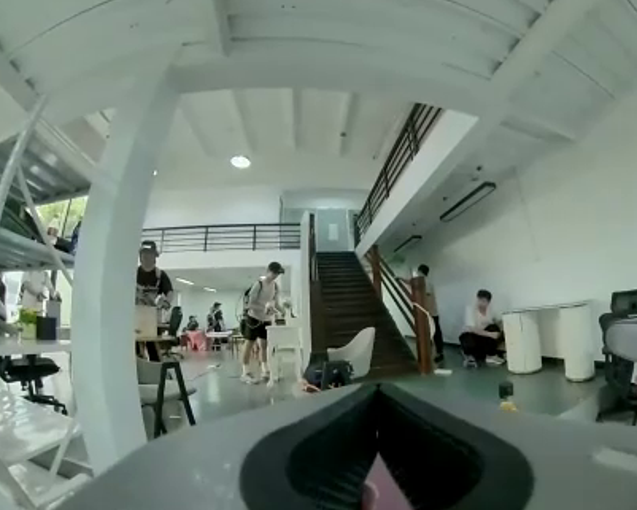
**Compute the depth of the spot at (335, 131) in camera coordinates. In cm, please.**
620.4 cm.

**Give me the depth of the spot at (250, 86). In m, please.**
1.440 m.

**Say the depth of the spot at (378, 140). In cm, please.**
648.4 cm.

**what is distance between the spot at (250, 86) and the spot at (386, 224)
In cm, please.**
317.4 cm.

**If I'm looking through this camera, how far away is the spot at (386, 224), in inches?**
160.2 in.

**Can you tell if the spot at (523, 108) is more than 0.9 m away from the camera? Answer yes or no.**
Yes.

